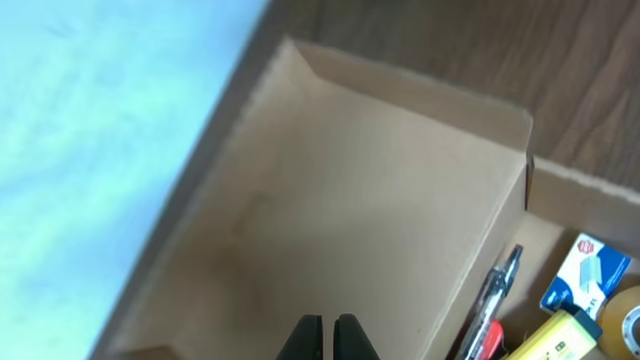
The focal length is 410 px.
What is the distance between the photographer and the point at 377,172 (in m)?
0.23

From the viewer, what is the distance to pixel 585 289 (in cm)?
24.0

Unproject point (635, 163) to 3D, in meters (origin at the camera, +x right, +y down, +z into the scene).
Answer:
(0.212, -0.011, 0.268)

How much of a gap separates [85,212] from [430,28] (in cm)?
35.3

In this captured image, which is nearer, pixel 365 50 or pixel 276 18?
pixel 365 50

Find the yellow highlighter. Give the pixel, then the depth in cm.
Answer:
(541, 358), 23.2 cm

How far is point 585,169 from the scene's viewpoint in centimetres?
27.9

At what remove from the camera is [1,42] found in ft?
0.95

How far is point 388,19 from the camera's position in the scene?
1.271 ft

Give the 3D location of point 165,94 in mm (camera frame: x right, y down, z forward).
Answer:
(-150, -83, 399)

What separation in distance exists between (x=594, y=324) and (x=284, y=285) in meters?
0.18

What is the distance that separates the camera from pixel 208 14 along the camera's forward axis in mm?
411

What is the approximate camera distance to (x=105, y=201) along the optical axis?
383 millimetres

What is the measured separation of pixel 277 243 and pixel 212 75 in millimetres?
259

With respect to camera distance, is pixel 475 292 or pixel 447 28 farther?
pixel 447 28

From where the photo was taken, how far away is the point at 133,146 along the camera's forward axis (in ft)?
1.27

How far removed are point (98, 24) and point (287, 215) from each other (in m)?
0.23

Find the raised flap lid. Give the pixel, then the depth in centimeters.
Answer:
(347, 218), 22.9 centimeters

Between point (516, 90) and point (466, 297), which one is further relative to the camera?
point (516, 90)
